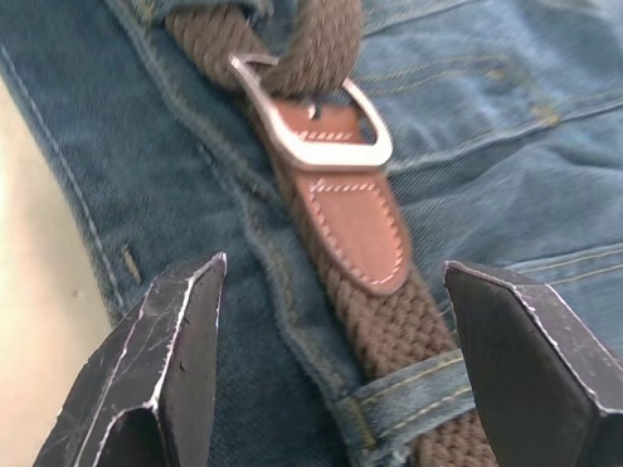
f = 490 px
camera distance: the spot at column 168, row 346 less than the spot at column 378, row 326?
yes
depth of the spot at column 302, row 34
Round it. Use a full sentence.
Along the camera's viewing axis, the spot at column 302, row 34 is 13 centimetres out.
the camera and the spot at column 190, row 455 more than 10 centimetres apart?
no
